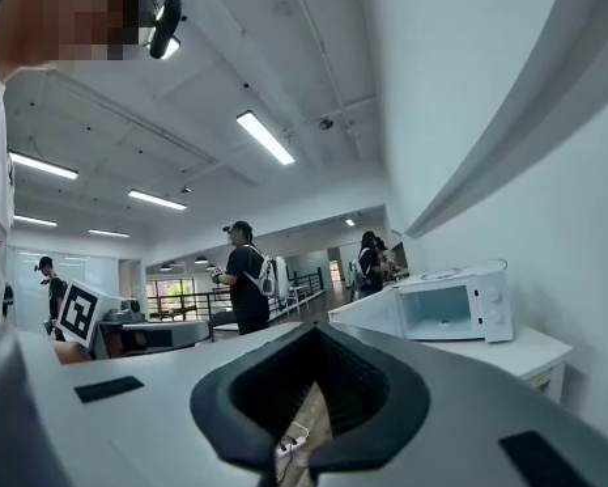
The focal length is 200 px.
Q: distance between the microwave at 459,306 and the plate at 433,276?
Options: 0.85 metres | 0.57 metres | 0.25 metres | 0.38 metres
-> 0.25 metres
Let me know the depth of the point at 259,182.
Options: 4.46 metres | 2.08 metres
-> 4.46 metres
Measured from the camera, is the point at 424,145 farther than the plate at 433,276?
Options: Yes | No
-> Yes
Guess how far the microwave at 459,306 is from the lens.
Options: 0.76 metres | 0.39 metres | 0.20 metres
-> 0.76 metres
